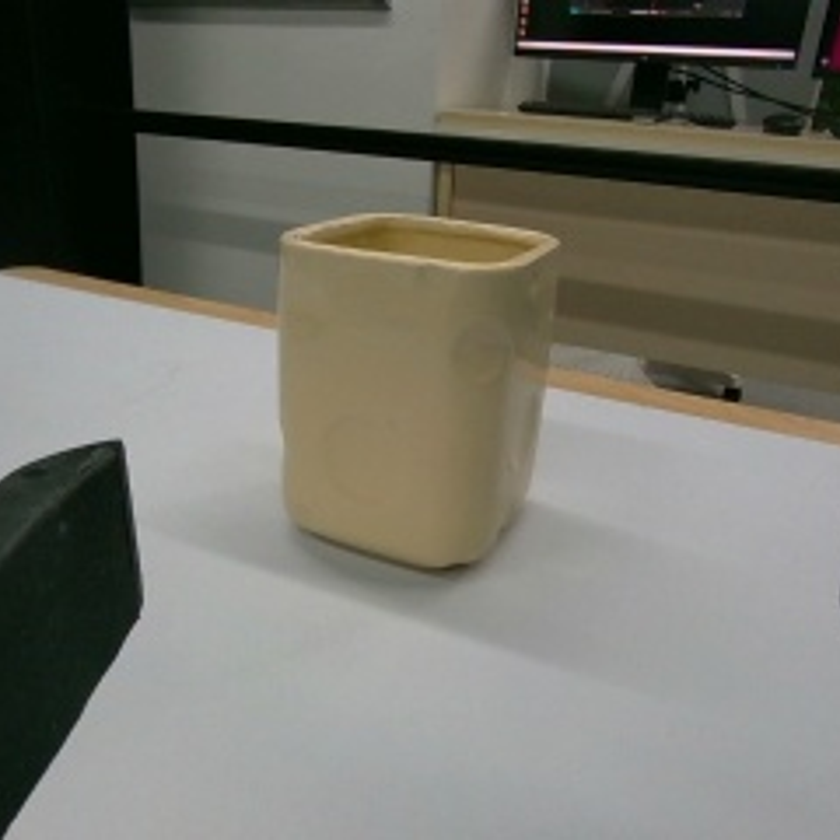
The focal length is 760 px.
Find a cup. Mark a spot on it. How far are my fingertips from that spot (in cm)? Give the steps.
Where the fingertips would meet: at (485, 464), depth ≈ 11.2 cm
Cup: at (414, 383), depth ≈ 23.2 cm
Ahead = object depth - fingertip depth = 23.2 - 11.2 = 12.0 cm
Right of the fingertips ≈ -1.2 cm
Down from the fingertips ≈ -1.8 cm
Total distance = √(ahead² + right² + down²) = √(12.0² + (-1.2)² + (-1.8)²) = 12.2 cm
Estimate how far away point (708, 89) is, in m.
1.844
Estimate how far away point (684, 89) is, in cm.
176.2
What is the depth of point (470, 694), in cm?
21.2
